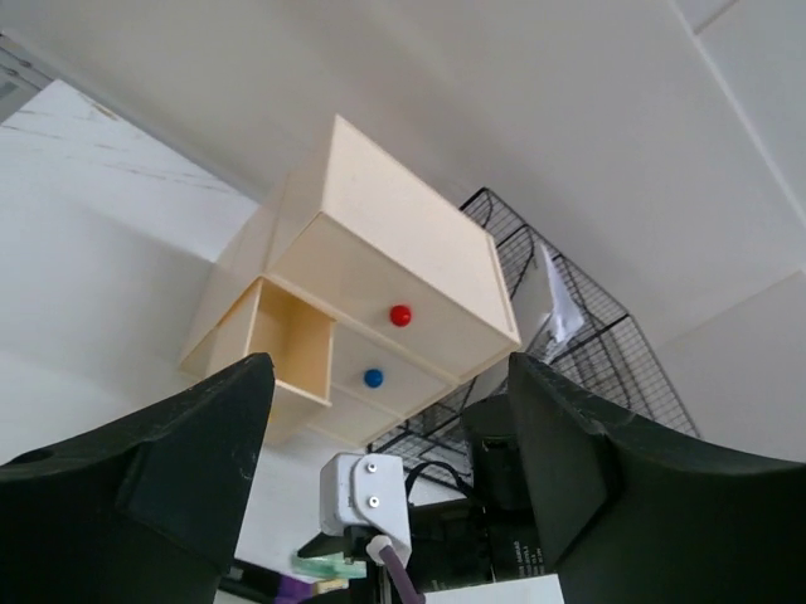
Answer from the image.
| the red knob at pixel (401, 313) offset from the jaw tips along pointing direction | 179 mm. |
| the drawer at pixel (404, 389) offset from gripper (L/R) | 5 mm right. |
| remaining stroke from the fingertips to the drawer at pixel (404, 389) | 171 mm. |
